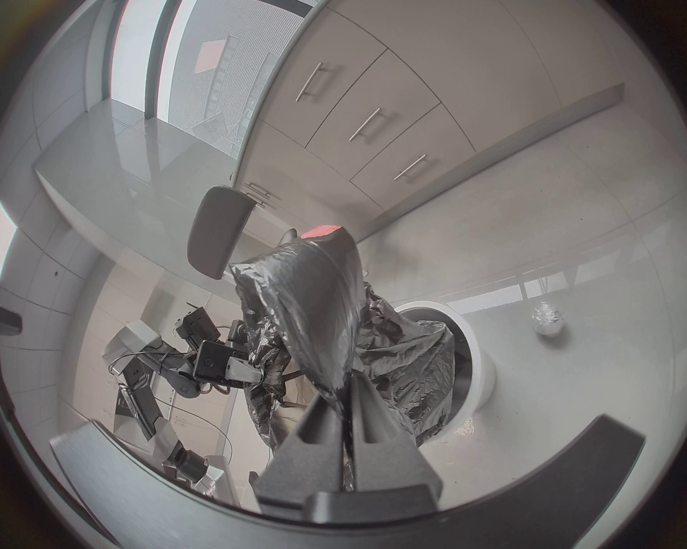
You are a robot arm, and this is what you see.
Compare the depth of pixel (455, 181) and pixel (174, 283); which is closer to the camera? Pixel (455, 181).
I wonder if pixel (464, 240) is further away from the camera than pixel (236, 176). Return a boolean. False
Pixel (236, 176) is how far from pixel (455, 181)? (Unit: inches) 39.9 in.
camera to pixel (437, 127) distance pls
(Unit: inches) 18.0 in.
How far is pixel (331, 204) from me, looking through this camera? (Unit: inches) 33.7 in.
